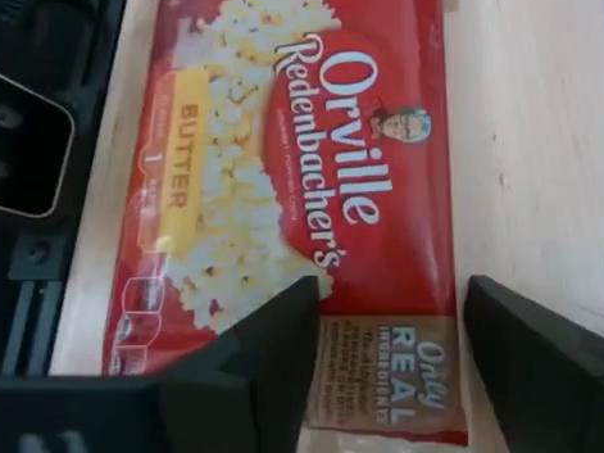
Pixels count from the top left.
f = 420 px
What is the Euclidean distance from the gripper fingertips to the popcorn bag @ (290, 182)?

~4.0 cm

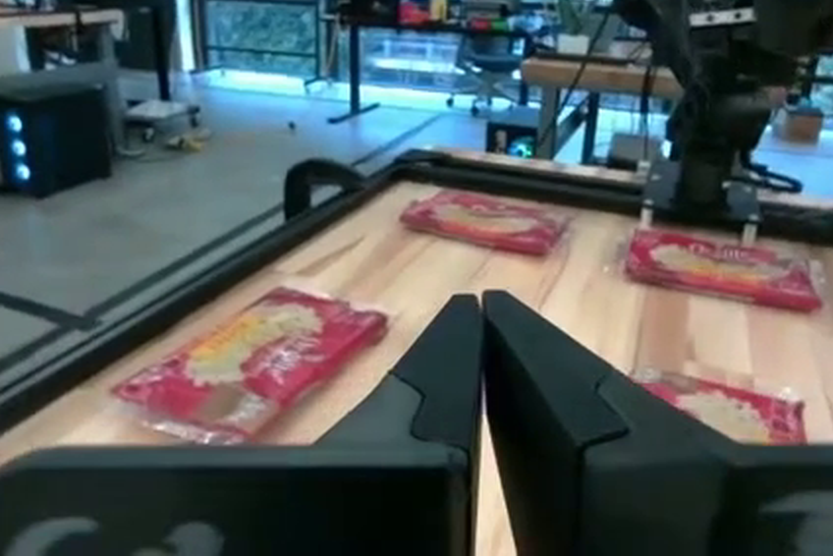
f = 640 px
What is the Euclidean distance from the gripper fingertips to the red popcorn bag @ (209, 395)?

~31.9 cm

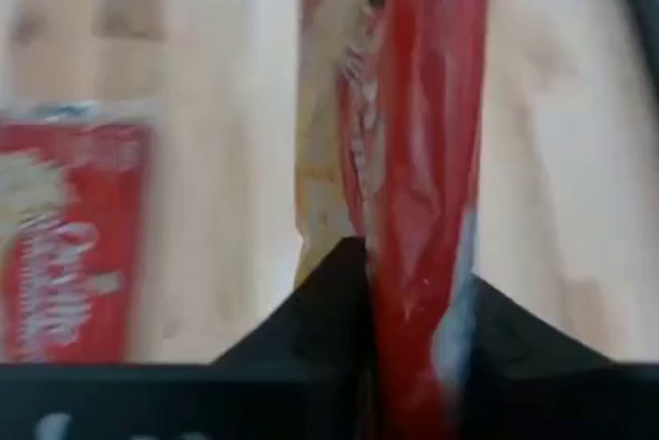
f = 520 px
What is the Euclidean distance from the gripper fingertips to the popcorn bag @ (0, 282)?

~20.2 cm

